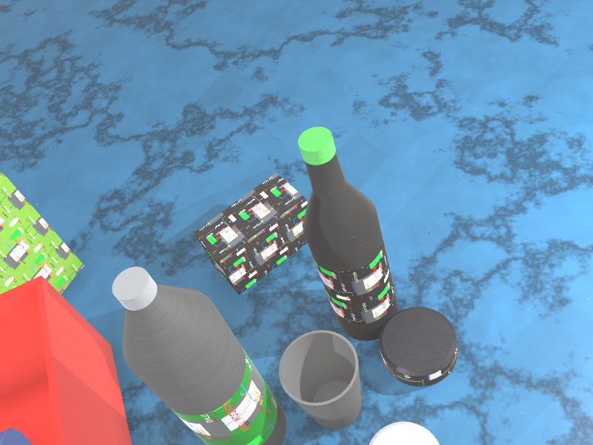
How far away from the viewer does the can at pixel x=419, y=346 sit? (Unit: cm) Tell me briefly. It's 70.2 centimeters away.
Which has more distance from the camera: the box at pixel x=256, y=233 or point x=323, y=153? Tell me briefly. The box at pixel x=256, y=233, it's more distant.
how far away is the bottle at pixel x=196, y=363 from the camera in this shot
(Unit: cm) Tell me briefly. Close to 52.4 centimeters.
Ranking point x=287, y=205 and point x=359, y=215 by distance from the camera, which comes out farther? Tell me briefly. Point x=287, y=205 is deeper.
From where the camera is, is point x=474, y=206 the more distant one compared to point x=210, y=423? yes
Which is nearer to us in this shot, point x=61, y=287 or point x=400, y=379? Tell me briefly. Point x=400, y=379 is in front.
